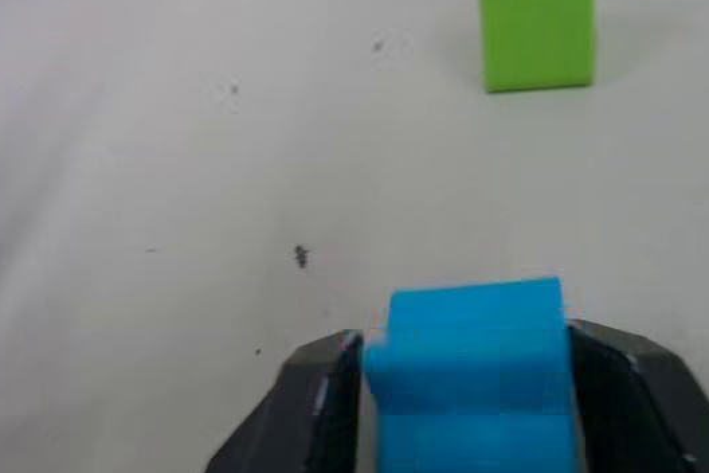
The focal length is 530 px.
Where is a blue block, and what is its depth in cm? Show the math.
Pixel: (477, 384)
Endpoints: (376, 402), (572, 385)
Size in the image = √((572 − 376)² + (402 − 385)²) = 197 px
Actual size ≈ 3.2 cm
Distance = focal length × actual size ÷ size in the image = 530 × 3.2 ÷ 197 = 8.6 cm
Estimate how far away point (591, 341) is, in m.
0.086
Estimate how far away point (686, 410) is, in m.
0.066
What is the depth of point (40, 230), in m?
0.157
